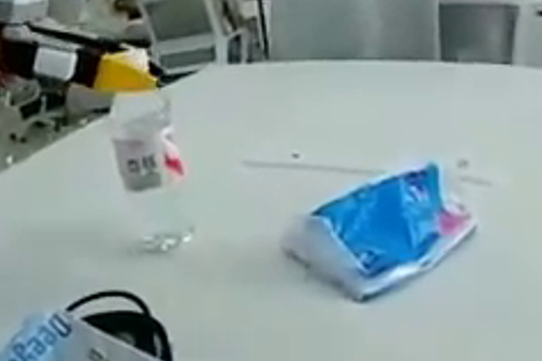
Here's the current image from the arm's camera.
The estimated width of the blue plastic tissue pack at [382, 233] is 8.4 centimetres.
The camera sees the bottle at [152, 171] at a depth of 41.6 centimetres.
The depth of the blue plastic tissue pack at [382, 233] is 38.3 centimetres.
